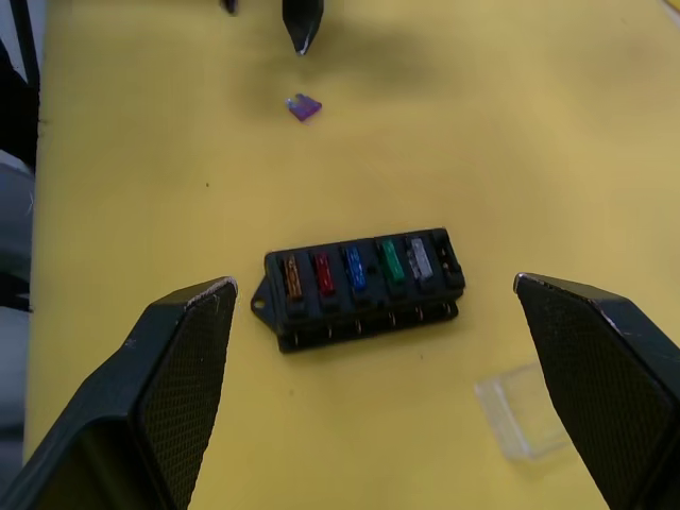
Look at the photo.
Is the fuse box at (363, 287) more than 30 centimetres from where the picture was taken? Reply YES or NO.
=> NO
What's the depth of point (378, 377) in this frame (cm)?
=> 19.7
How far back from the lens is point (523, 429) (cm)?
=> 19.6
